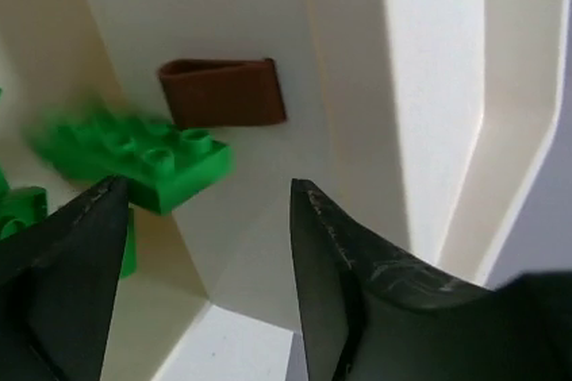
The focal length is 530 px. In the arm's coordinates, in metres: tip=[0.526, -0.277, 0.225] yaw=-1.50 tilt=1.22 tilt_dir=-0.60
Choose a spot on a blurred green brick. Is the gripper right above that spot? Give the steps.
Blurred green brick: at (135, 154)
Going straight down, the gripper lands at: (184, 186)
Offset right in the image ≈ 0.001 m
Offset up in the image ≈ 0.008 m
Image right, in the arm's axes = (cos(yaw), sin(yaw)) = (cos(-1.50), sin(-1.50)) = (0.071, -0.997)
Image up, in the arm's axes = (-sin(yaw), cos(yaw)) = (0.997, 0.071)
Move = offset right × image right + offset up × image up = 0.001 × (0.071, -0.997) + 0.008 × (0.997, 0.071) = (0.008, 0.000) m
New position = tip + move = (0.526, -0.277) + (0.008, 0.000) = (0.534, -0.277) m
Length of the move = √(0.008² + 0.000²) = 0.008 m
Lined up (within 0.02 m)? 0.008 < 0.02, so yes
